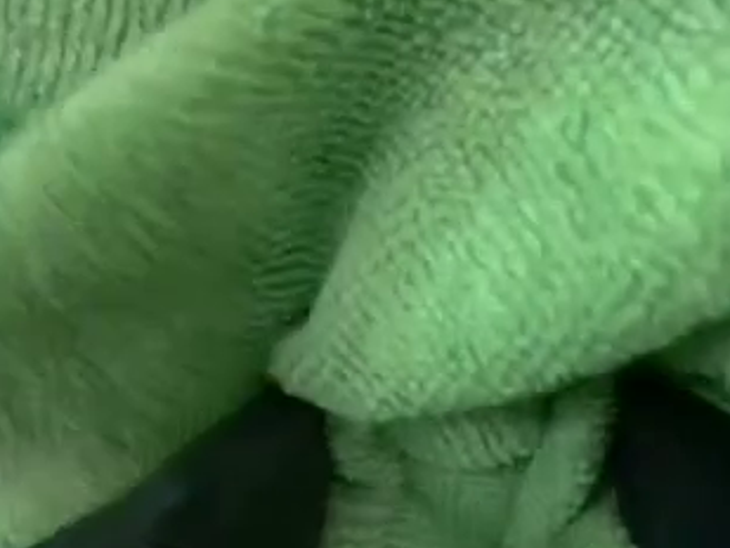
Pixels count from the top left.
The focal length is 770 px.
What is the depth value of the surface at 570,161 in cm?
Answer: 7.6 cm
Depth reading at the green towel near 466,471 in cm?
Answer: 9.1 cm
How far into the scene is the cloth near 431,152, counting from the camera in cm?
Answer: 8.3 cm
